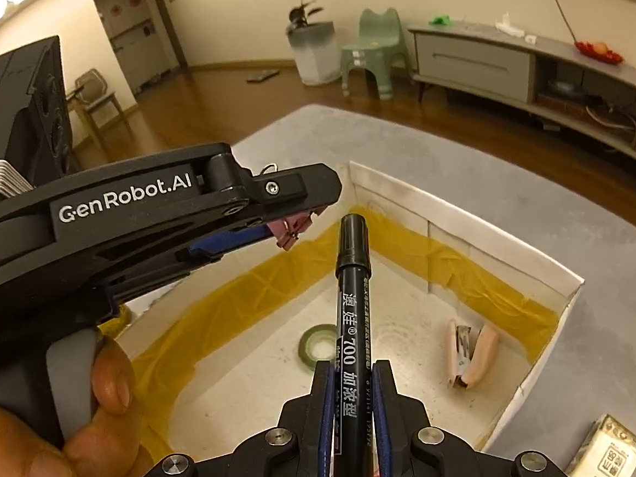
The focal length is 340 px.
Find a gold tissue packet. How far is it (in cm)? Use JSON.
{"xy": [603, 465], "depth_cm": 17.5}
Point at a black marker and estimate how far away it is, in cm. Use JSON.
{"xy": [354, 465], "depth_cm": 9.9}
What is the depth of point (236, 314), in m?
0.291
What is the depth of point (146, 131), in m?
2.452
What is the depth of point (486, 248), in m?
0.225
